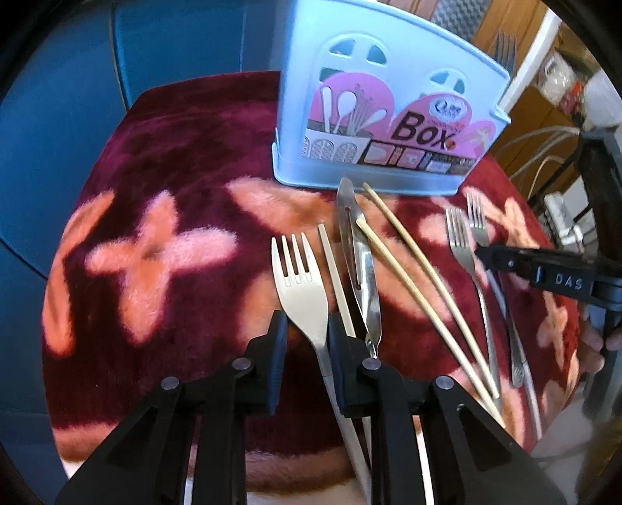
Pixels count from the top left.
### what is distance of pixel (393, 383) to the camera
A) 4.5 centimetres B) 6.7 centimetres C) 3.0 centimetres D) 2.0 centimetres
B

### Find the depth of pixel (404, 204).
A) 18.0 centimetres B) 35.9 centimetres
A

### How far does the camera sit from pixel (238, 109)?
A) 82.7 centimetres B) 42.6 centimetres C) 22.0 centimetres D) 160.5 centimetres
C

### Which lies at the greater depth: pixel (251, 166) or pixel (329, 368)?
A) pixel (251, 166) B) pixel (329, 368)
A

